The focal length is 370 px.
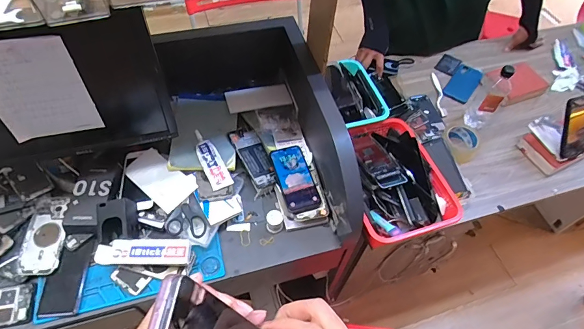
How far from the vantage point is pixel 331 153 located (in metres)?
0.698

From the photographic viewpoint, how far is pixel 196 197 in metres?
0.765

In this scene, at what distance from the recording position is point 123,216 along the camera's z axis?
0.697 m

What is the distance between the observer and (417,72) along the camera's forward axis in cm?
117.7

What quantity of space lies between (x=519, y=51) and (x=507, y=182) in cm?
67.1

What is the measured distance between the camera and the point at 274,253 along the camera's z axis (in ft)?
2.486

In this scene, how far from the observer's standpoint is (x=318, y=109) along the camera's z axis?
729mm

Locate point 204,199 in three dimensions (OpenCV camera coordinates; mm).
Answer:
(-182, 72, 762)

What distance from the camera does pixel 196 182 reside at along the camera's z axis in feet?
2.551

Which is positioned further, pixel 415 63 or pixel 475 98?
pixel 415 63

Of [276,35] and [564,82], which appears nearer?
[276,35]

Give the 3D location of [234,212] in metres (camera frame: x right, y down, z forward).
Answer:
(-0.119, 0.100, 0.755)

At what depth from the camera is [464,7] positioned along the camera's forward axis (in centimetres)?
105.9

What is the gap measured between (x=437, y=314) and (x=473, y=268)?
25.5 centimetres

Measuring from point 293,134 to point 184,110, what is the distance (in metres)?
0.260

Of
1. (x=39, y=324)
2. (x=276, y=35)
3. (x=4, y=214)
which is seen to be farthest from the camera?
(x=276, y=35)

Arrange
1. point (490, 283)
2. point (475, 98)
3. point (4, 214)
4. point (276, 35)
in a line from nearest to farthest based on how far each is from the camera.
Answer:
1. point (4, 214)
2. point (276, 35)
3. point (475, 98)
4. point (490, 283)

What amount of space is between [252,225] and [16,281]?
0.456 meters

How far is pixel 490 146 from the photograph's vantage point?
1.005 m

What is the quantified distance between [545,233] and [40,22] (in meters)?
1.974

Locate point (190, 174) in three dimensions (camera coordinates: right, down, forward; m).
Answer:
(-0.219, 0.022, 0.787)

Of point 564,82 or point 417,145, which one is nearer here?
point 417,145

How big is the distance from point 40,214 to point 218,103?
0.440 meters
